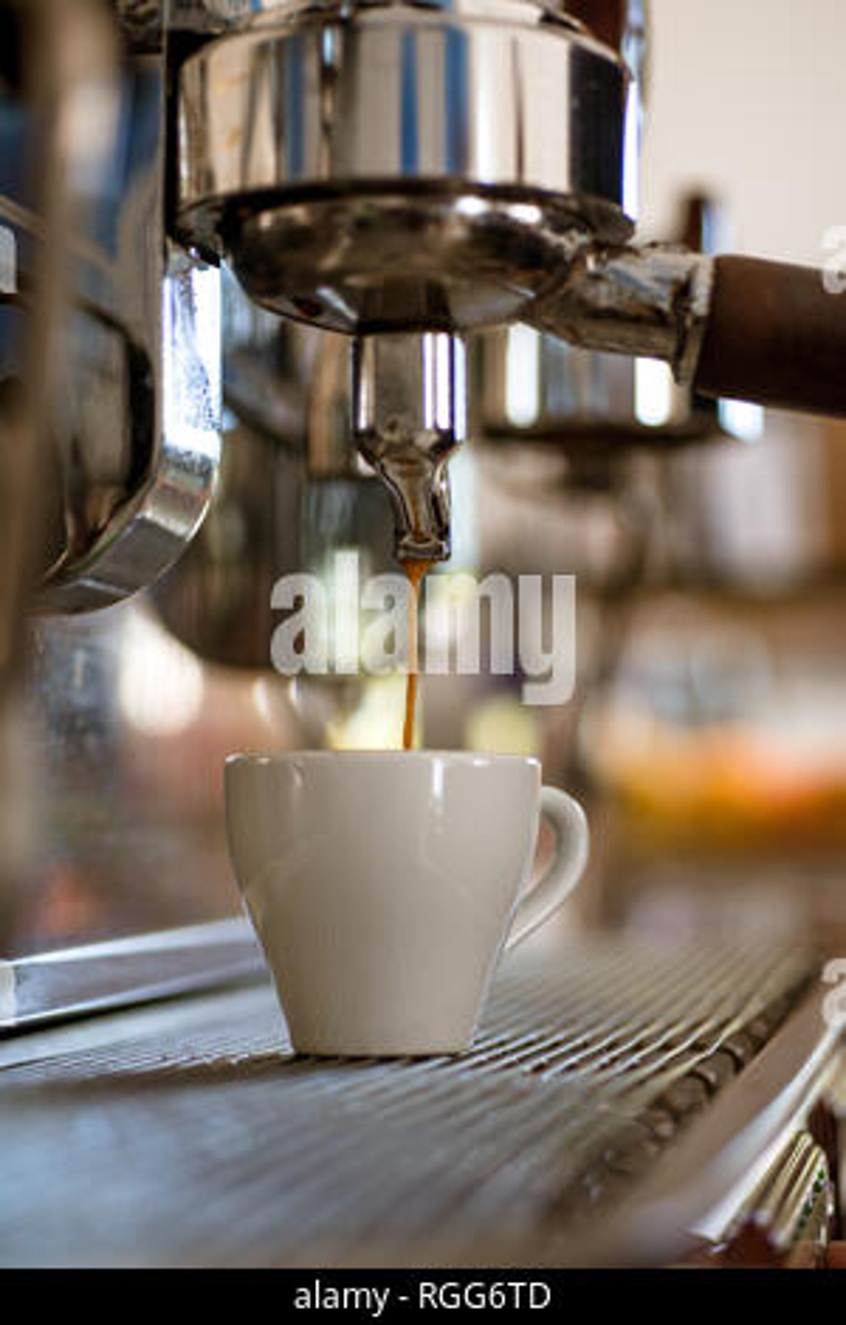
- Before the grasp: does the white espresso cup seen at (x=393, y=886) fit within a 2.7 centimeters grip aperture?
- No
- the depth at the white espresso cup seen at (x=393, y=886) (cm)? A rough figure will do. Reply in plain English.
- Relative to the camera, the white espresso cup seen at (x=393, y=886) sits at a depth of 55 centimeters.
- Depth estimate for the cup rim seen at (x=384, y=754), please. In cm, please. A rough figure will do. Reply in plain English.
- The camera is separated from the cup rim seen at (x=384, y=754) by 56 centimeters.
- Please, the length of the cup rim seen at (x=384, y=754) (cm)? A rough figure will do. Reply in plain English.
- Judging from the image, the cup rim seen at (x=384, y=754) is about 6 centimeters long.
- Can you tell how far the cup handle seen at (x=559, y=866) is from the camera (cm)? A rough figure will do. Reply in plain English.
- From the viewpoint of this photo, the cup handle seen at (x=559, y=866) is 64 centimeters away.
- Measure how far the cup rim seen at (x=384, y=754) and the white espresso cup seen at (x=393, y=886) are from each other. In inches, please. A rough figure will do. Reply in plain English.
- The distance from the cup rim seen at (x=384, y=754) to the white espresso cup seen at (x=393, y=886) is 1 inch.
